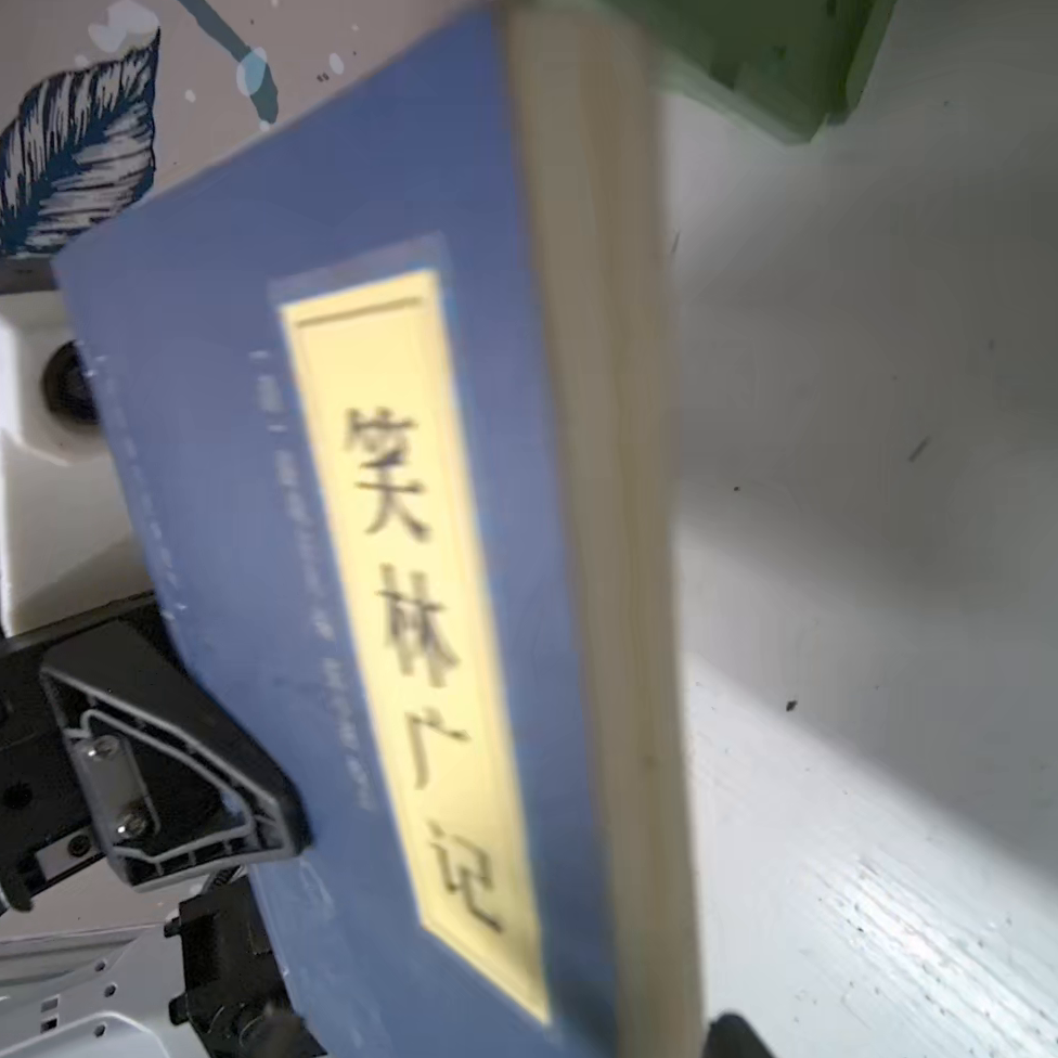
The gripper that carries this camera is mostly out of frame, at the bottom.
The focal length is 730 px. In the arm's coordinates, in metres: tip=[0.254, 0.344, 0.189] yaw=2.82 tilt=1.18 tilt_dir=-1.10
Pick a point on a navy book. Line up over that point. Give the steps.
Navy book: at (374, 320)
Where the gripper would land: (567, 1036)
Gap right in the picture: about 0.026 m, ignoring height (the point only appears left of the landing spot because of the viewpoint)
Gap up in the picture: about 0.073 m
Picture right, in the arm's axes = (cos(yaw), sin(yaw)) = (cos(2.82), sin(2.82)) = (-0.949, 0.316)
Picture up, in the arm's axes = (-sin(yaw), cos(yaw)) = (-0.316, -0.949)
Move = gap right * picture right + gap up * picture up = 0.026 * (-0.949, 0.316) + 0.073 * (-0.316, -0.949) = (-0.048, -0.061) m
New position = tip + move = (0.254, 0.344) + (-0.048, -0.061) = (0.206, 0.283) m
Distance to move = sqrt((-0.048)^2 + (-0.061)^2) = 0.078 m
Lined up before the move (within 0.02 m)? 0.078 >= 0.02, so no
